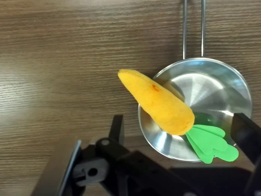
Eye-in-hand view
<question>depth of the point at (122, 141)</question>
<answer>13.6 centimeters</answer>
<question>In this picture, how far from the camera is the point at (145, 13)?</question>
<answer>23.3 centimeters</answer>
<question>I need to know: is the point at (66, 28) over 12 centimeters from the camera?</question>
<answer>yes</answer>
